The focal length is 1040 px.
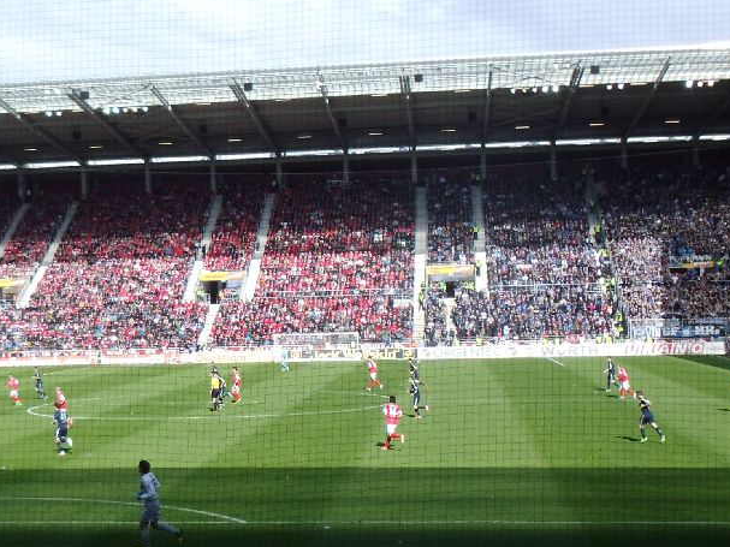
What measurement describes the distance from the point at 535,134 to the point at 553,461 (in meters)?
40.4

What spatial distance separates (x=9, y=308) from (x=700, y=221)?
38003mm

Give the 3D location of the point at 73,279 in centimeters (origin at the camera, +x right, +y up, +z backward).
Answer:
(-1656, -29, -5815)

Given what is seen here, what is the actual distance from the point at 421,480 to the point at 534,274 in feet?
127

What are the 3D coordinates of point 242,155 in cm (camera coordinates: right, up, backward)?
(-714, 677, -6067)

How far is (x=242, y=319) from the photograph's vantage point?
178 feet

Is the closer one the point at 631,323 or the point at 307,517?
the point at 307,517

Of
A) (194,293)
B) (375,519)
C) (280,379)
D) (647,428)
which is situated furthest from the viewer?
(194,293)

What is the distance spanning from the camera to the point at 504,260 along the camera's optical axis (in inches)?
2277

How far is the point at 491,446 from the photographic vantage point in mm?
22355

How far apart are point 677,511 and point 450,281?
4155 centimetres

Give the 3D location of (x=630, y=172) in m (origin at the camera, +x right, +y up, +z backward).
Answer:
(14.84, 5.56, -61.87)

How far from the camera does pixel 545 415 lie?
27.1m

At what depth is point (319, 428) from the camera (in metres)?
25.3

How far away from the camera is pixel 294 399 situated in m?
31.4

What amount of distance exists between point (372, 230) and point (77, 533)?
46624 millimetres

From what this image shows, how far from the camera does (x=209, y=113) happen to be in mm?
51859

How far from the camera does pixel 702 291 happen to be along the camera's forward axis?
176 ft

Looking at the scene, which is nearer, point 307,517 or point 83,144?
point 307,517

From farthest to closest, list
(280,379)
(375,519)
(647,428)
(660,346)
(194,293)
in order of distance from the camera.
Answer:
(194,293), (660,346), (280,379), (647,428), (375,519)

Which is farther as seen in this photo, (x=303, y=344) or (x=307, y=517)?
(x=303, y=344)

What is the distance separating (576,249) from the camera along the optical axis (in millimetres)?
57749

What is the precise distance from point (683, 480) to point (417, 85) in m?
32.0
